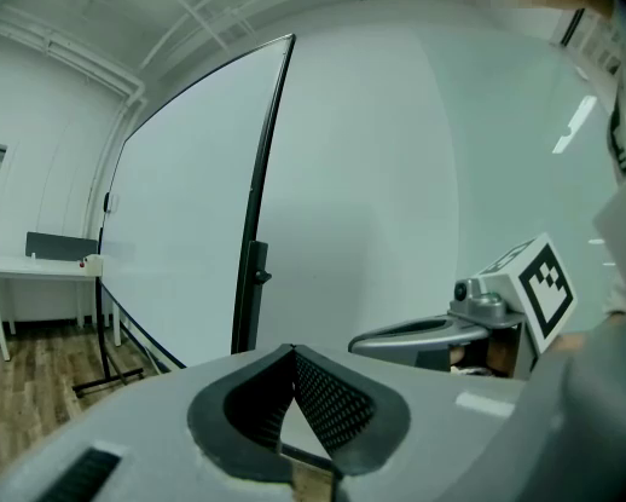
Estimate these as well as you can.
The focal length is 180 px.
| true distance the spot at pixel column 151, row 146 to the spot at pixel column 295, row 150 | 631 mm |
| depth at the spot at pixel column 295, row 150 | 817 mm |
| the spot at pixel column 179, row 179 depth value | 391 mm |
| depth of the spot at pixel column 179, row 117 | 452 mm |
| the spot at pixel column 197, row 200 observed depth | 353 mm |
| depth at the spot at pixel column 151, row 146 | 505 mm |
| the spot at pixel column 389, row 237 camera range | 659 mm |
| measured distance the spot at pixel column 197, row 200 to the spot at pixel column 179, row 179 | 126 mm |
